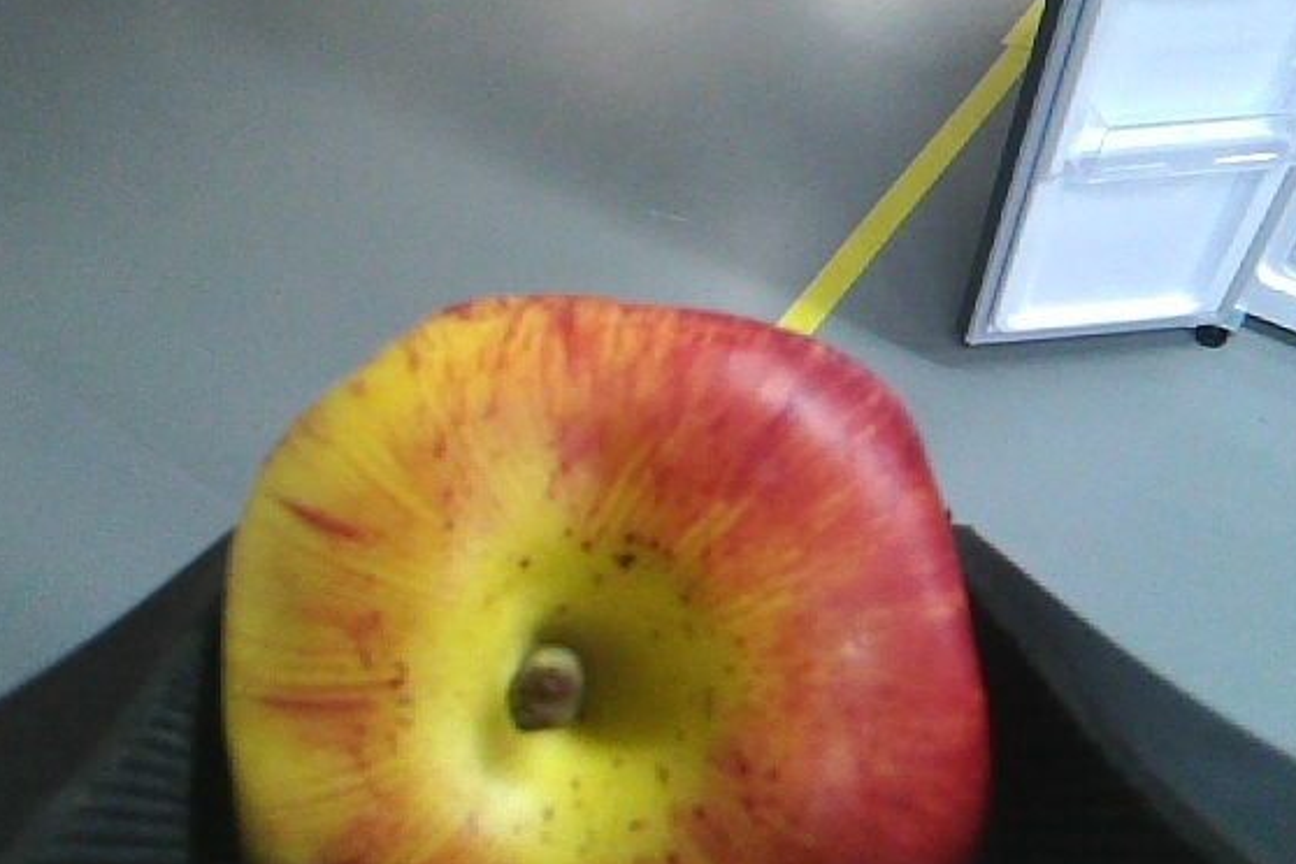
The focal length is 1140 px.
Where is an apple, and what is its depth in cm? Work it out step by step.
Position in the image: (618, 607)
Opposite edges: (226, 601), (967, 601)
Size in pixels = 967 - 226 = 741 px
Real size ~ 6.0 cm
Depth = focal length * real size / size in pixels = 1140 * 6.0 / 741 = 9.2 cm
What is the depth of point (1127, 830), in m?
0.073
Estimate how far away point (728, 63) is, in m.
2.218
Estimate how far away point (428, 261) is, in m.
1.862
